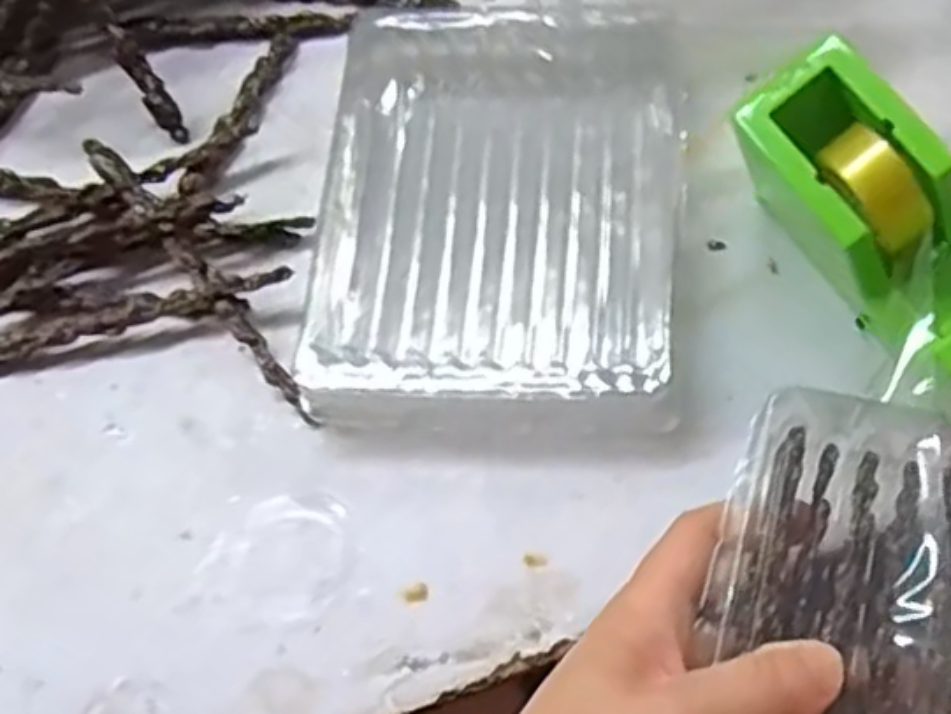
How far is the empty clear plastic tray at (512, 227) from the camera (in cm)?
41.3
